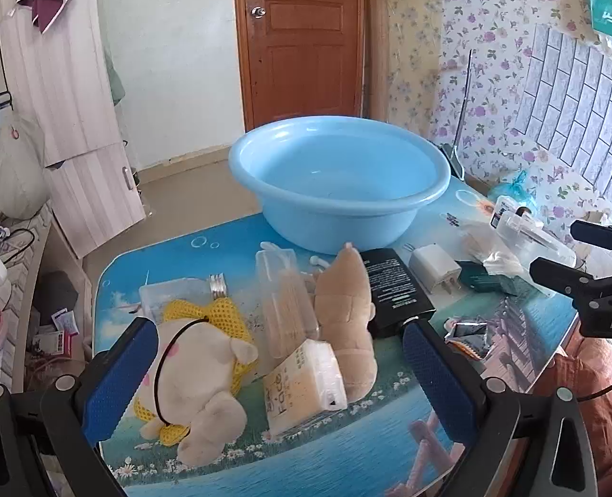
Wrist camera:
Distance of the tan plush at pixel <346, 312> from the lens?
8.1 inches
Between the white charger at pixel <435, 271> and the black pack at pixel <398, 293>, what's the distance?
2.0 inches
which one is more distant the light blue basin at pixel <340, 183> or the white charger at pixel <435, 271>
the light blue basin
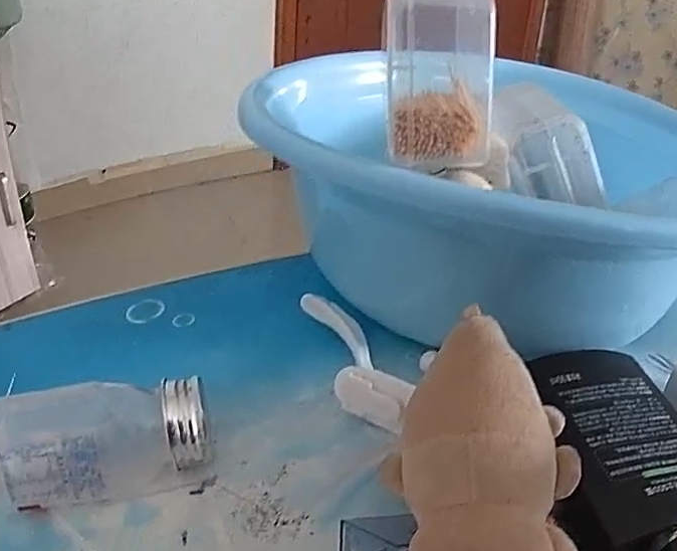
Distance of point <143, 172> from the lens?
63.2 inches
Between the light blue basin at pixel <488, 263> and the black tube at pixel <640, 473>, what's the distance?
3.4 inches
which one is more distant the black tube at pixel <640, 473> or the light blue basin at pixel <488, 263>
the light blue basin
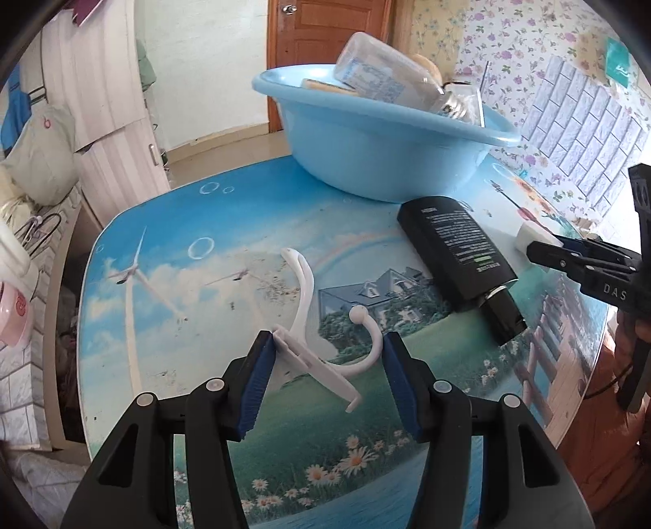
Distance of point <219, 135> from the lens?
50.2 inches
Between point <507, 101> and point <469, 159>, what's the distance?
56.0 inches
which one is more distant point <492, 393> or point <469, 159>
point <469, 159>
